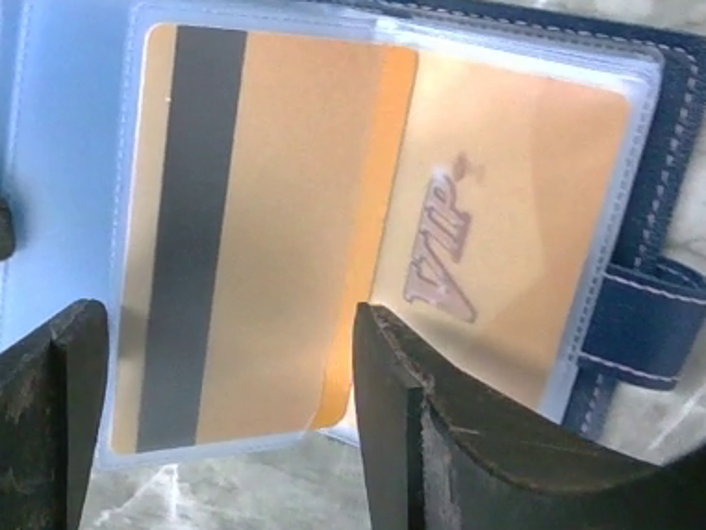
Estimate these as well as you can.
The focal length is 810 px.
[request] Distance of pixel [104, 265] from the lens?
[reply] 0.152 meters.
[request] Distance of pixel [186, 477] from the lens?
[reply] 0.215 meters.
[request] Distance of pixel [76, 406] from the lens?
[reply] 0.122 meters.
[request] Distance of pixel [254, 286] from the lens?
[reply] 0.159 meters.
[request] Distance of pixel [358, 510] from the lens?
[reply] 0.206 meters.
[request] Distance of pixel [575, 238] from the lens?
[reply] 0.157 meters.
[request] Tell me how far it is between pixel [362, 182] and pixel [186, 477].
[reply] 0.102 meters.
